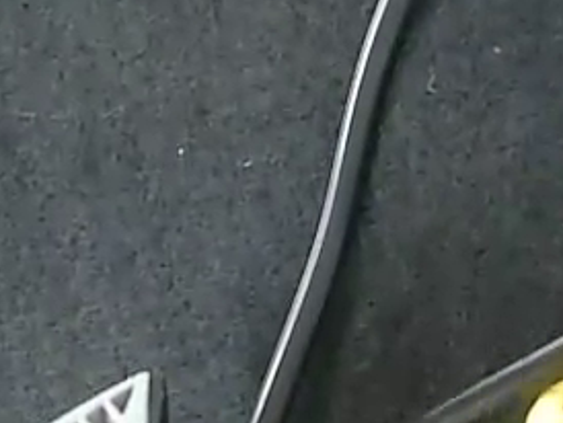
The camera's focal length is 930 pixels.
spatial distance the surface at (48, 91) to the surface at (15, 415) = 57mm.
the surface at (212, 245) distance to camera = 152mm.
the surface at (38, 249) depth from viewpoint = 159mm.
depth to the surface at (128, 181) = 157mm.
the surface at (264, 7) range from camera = 156mm.
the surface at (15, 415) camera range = 155mm.
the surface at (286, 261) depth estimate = 149mm.
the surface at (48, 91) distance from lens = 163mm.
